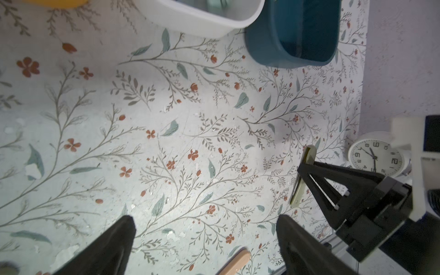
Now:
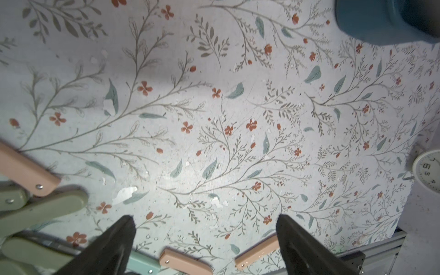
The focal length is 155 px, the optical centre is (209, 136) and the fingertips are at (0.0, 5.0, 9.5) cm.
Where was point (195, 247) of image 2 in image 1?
out of view
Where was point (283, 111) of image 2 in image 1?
[221, 136]
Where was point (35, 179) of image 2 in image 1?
out of view
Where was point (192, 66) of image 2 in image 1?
[121, 115]
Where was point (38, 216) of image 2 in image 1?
out of view
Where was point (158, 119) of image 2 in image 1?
[93, 171]
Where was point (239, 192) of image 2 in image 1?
[195, 220]
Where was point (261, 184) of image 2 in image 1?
[215, 206]
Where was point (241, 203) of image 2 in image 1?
[198, 230]
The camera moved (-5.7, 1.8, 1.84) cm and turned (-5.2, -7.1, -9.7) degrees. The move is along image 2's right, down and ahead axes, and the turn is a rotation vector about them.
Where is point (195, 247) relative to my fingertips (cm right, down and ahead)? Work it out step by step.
Same point in image 1: out of view, so can't triangulate
Estimated depth ~ 23.8 cm
Right of the camera ~ -2.2 cm
Down from the camera ~ 16.0 cm
From the fingertips = (right, down, depth) - fingertips = (-2.2, 16.0, 23.8) - (0.0, 5.0, 9.5) = (-2.2, 11.0, 14.3) cm
Between the fingers? no
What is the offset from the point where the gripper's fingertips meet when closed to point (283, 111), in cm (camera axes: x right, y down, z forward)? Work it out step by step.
Same point in image 1: (221, 136)
Lens distortion: small
Without the rotation = (221, 136) rotated by (5.2, 7.1, 9.7) degrees = (242, 126)
Parallax in x = 242 - 283 = -41 px
Pixels from centre = 242 - 209 = 33 px
Depth = (focal length * move right - pixels from centre * move ahead) / parallax = (155 * (-5.7) - 33 * 1.84) / (-41) = (-883.5 - 60.72) / (-41) = -944.22 / (-41) = 23.0 cm
Right of the camera ~ 11.0 cm
Down from the camera ~ -3.5 cm
From the fingertips = (right, down, depth) - fingertips = (11.0, -3.5, 23.0) - (0.0, 5.0, 9.5) = (11.0, -8.5, 13.5) cm
Between the fingers? no
